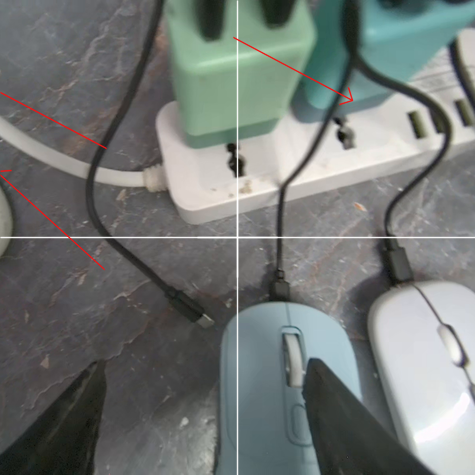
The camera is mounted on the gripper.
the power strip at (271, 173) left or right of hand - Right.
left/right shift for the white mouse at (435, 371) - 10 centimetres right.
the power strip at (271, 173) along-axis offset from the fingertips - 5 centimetres.
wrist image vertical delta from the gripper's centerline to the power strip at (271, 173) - 6 centimetres up.
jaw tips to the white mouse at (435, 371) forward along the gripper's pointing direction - 1 centimetre.
